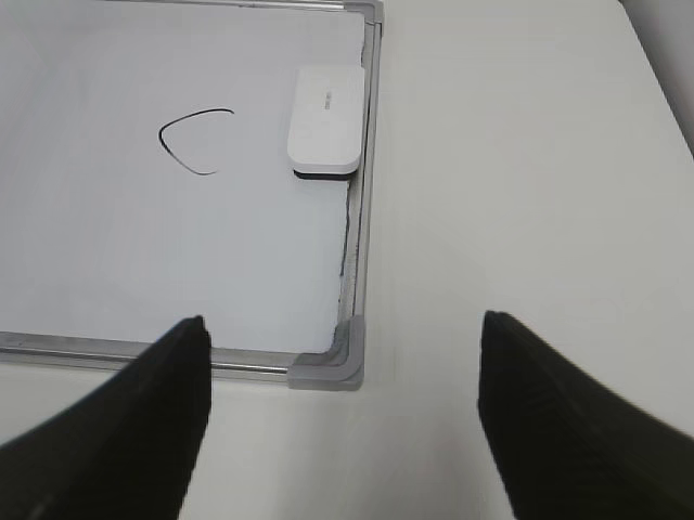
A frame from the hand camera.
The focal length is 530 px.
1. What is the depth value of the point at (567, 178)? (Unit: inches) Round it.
Approximately 18 in.
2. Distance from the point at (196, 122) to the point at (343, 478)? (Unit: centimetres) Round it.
I get 33 cm.
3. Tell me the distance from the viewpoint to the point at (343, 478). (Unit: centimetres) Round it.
Maybe 32 cm.
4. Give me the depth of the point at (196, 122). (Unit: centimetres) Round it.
That's 49 cm.
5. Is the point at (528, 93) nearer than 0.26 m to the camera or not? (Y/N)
N
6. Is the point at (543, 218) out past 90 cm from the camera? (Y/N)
N
